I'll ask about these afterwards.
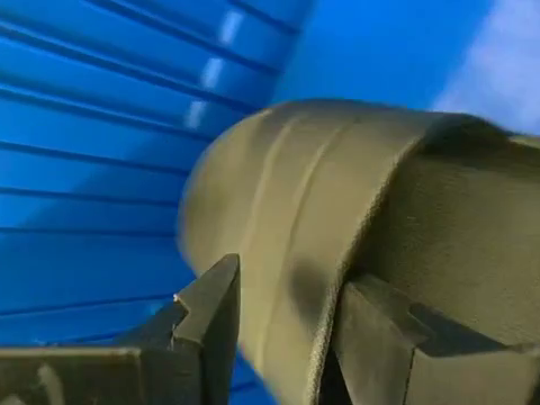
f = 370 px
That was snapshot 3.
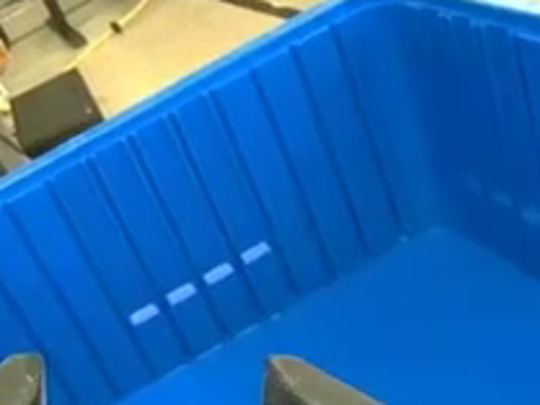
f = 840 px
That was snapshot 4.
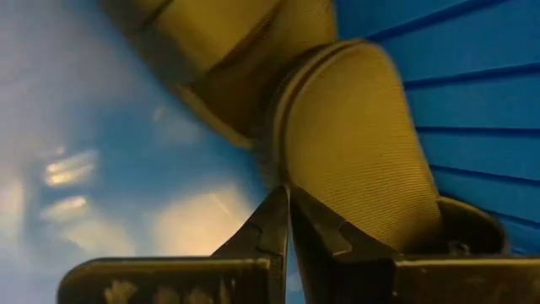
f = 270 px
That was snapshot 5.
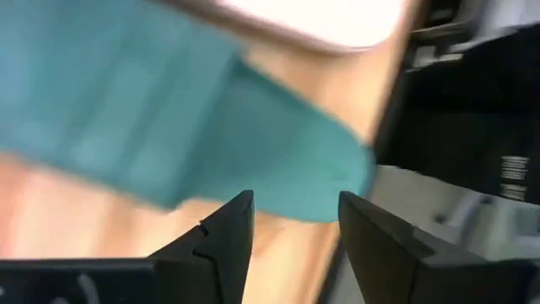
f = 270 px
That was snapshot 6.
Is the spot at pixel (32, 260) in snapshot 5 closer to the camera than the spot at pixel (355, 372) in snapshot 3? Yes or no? no
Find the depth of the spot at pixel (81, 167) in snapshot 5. ~0.129 m
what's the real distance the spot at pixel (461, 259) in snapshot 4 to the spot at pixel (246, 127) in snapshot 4 ~0.175 m
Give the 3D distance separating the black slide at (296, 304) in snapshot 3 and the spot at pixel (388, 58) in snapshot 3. ~0.141 m
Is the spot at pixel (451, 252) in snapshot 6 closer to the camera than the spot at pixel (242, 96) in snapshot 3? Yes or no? yes
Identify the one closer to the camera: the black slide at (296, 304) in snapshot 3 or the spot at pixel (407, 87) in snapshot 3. the black slide at (296, 304) in snapshot 3
